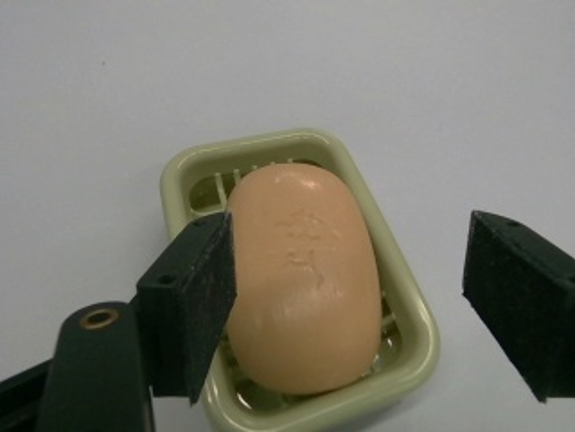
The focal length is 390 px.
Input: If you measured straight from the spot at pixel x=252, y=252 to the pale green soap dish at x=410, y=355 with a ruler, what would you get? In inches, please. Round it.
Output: 3 in.
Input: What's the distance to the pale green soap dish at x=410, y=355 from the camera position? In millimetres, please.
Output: 136 mm.
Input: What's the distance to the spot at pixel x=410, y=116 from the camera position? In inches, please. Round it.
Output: 9 in.
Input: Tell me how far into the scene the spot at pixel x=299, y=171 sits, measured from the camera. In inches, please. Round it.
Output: 6 in.
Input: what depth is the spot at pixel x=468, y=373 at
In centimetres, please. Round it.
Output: 16 cm.
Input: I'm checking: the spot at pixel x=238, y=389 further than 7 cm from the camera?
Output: Yes.
